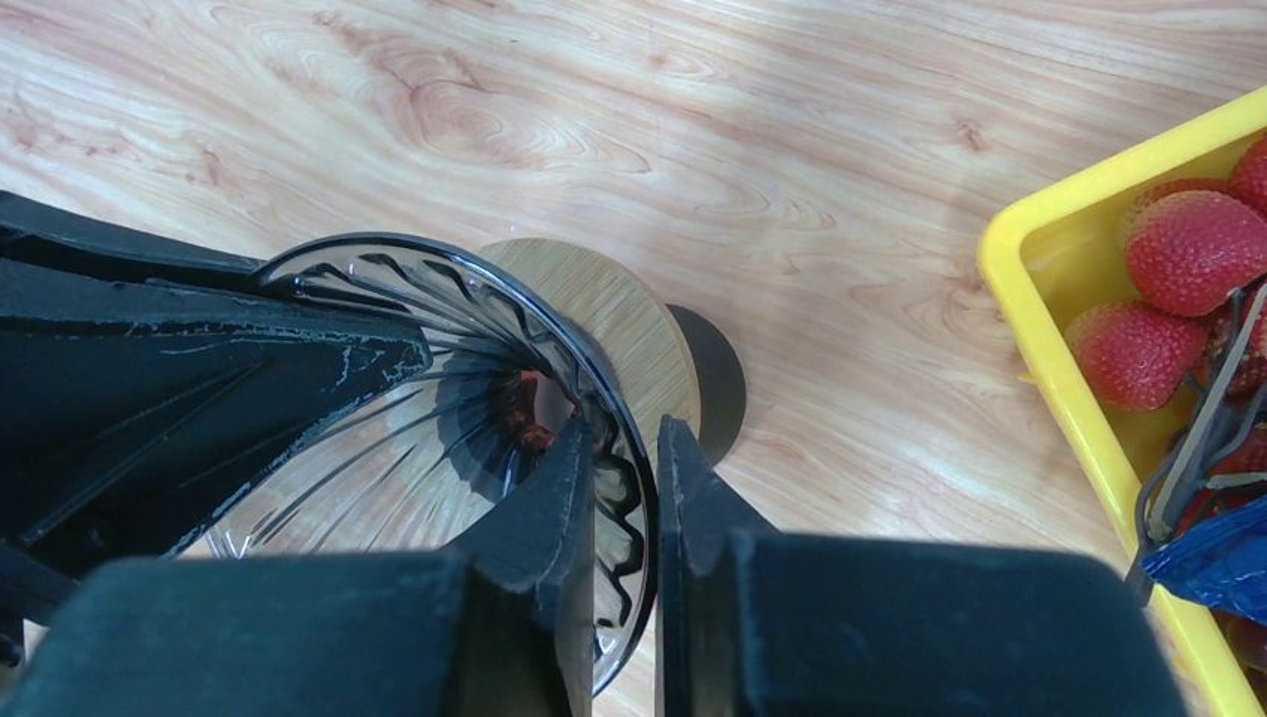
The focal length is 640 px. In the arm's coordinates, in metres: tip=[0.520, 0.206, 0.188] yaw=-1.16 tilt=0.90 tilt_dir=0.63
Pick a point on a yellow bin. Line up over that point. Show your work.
Yellow bin: at (1049, 257)
Going straight down, the gripper lands at: (703, 391)
Error right in the picture: about 0.140 m
Error up in the picture: about 0.054 m
Picture right, in the arm's axes = (cos(yaw), sin(yaw)) = (cos(-1.16), sin(-1.16)) = (0.399, -0.917)
Picture up, in the arm's axes = (-sin(yaw), cos(yaw)) = (0.917, 0.399)
Move = error right * picture right + error up * picture up = 0.140 * (0.399, -0.917) + 0.054 * (0.917, 0.399) = (0.105, -0.107) m
New position = tip + move = (0.520, 0.206) + (0.105, -0.107) = (0.625, 0.099) m
Length of the move = sqrt(0.105^2 + (-0.107)^2) = 0.150 m
Lined up before the move (within 0.02 m)? 0.150 >= 0.02, so no
